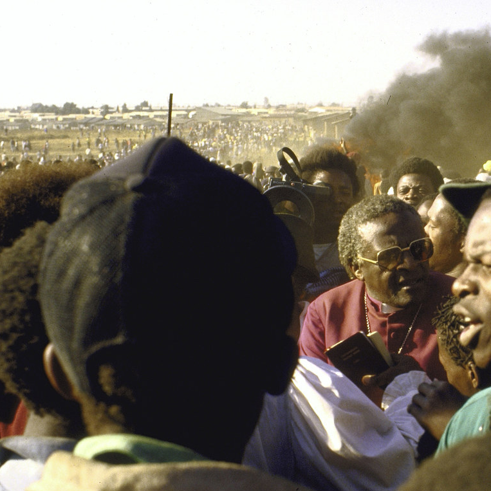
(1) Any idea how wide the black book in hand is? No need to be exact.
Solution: 0.1 meters
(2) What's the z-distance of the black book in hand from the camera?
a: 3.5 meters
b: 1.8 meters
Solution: b
